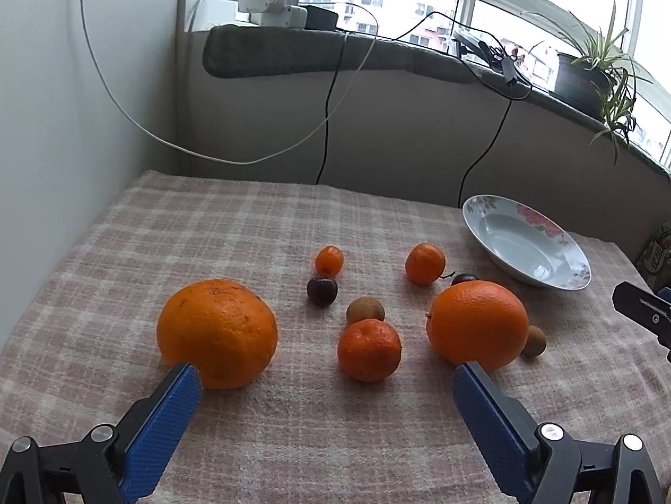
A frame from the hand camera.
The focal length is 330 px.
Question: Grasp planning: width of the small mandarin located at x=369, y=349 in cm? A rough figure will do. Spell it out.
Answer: Four centimetres.

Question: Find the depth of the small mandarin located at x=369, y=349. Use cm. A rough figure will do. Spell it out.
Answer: Nineteen centimetres.

